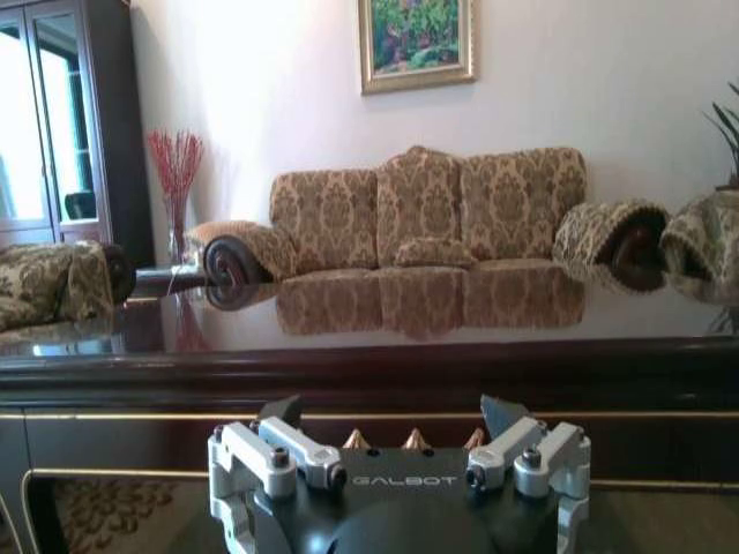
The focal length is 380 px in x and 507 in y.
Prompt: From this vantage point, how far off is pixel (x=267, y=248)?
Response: approximately 7.1 ft

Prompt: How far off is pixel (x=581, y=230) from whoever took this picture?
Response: approximately 6.3 ft

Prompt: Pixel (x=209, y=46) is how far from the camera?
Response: approximately 9.4 ft

